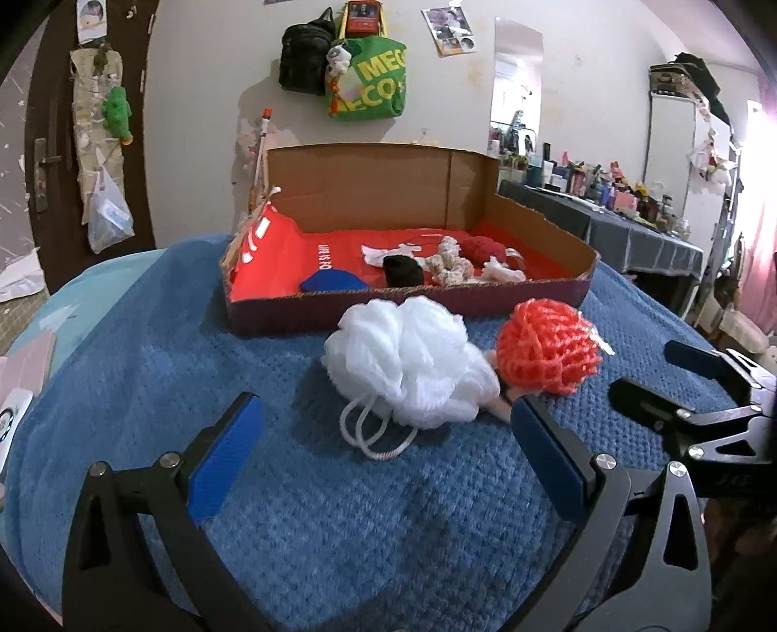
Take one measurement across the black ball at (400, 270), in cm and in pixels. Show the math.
True size ~ 3.7 cm
Opposite edges: (384, 272), (422, 269)
Size in the image = sqrt((422 - 384)**2 + (272 - 269)**2) = 38 px
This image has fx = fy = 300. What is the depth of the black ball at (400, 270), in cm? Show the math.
Depth = focal length * true size / size in the image = 300 * 3.7 / 38 = 29.2 cm
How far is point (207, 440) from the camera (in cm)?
7.2
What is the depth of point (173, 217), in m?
1.20
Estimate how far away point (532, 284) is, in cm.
24.6
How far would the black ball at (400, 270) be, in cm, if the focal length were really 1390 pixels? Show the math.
Depth = focal length * true size / size in the image = 1390 * 3.7 / 38 = 135.3 cm
